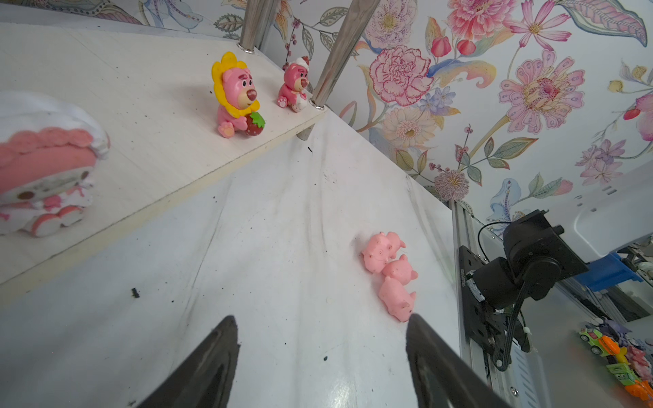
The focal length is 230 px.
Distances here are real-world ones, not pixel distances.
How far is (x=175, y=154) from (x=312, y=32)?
619mm

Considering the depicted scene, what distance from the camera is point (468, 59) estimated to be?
0.526 metres

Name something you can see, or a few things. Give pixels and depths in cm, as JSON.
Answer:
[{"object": "table", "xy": [282, 230], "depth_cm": 27.6}, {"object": "sunflower toy", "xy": [236, 95], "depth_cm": 20.9}]

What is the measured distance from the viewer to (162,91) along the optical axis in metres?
0.224

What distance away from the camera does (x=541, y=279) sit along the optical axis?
0.972 ft

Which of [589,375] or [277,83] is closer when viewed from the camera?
[277,83]

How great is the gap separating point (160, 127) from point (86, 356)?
6.13 inches

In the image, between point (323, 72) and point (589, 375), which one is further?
point (589, 375)

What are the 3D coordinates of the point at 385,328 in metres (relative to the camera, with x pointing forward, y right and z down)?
(0.259, 0.071, 0.139)

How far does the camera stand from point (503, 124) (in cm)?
54.4

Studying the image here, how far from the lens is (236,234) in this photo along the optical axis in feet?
0.793

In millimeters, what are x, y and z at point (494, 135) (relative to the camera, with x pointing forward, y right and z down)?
(560, 419, -142)

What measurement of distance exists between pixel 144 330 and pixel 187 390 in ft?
0.446

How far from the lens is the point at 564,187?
0.541m

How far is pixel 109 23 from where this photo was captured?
371 mm

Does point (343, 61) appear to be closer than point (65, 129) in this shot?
No

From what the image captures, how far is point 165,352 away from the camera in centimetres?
15.6

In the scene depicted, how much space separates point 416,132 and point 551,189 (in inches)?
13.47
